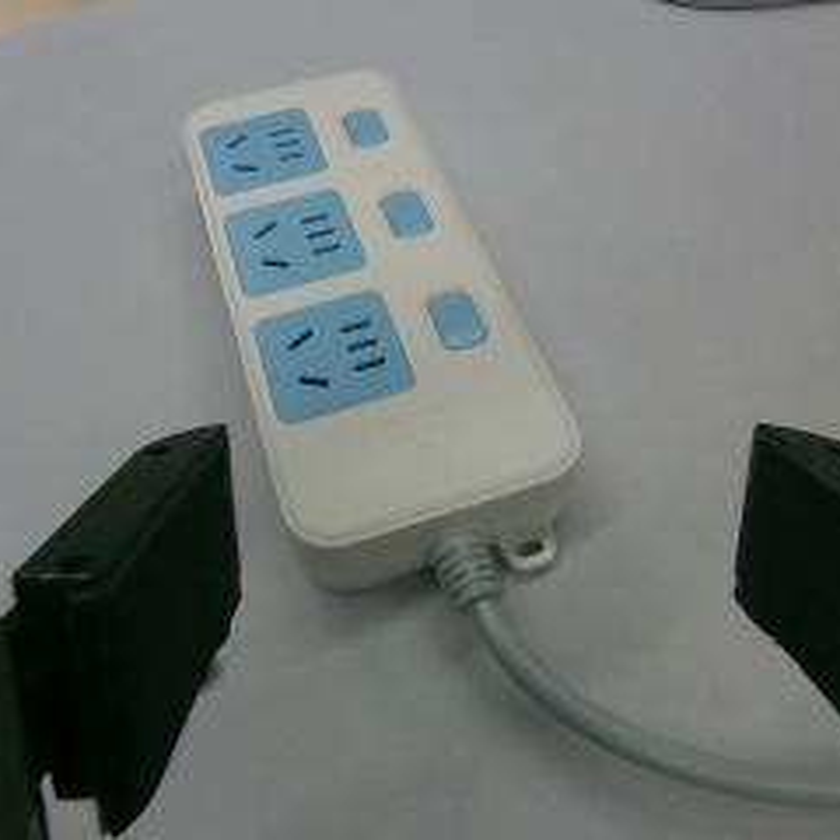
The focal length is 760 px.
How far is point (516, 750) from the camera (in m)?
0.165
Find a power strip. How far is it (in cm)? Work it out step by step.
Position in the image: (411, 411)
Edge pixels: (247, 372), (510, 299)
Apparent size = √((510 − 247)² + (372 − 299)²) = 273 px
True size ≈ 7.0 cm
Depth = focal length × true size / apparent size = 760 × 7.0 / 273 = 19.5 cm
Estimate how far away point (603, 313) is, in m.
0.233
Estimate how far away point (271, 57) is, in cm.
31.1
